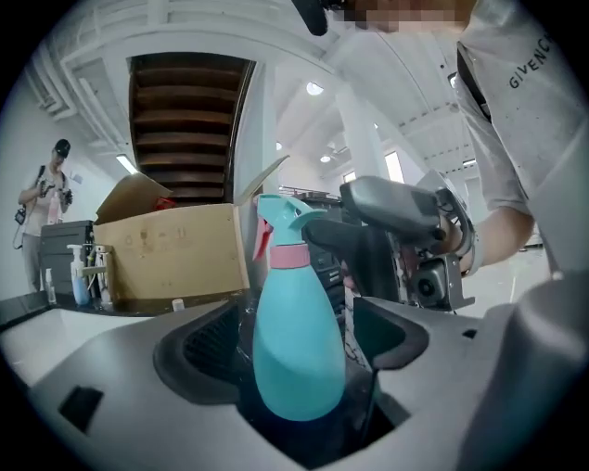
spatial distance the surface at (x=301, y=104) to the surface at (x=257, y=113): 6.4 ft.
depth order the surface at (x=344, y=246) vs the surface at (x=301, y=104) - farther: The surface at (x=301, y=104).
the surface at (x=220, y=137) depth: 4.6 ft.
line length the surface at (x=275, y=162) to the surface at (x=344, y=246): 1.8 ft.
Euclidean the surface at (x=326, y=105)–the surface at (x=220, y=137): 6.7 ft.
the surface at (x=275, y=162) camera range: 1.8 ft.
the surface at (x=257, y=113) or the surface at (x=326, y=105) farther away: The surface at (x=326, y=105).
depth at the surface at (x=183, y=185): 5.6 ft.
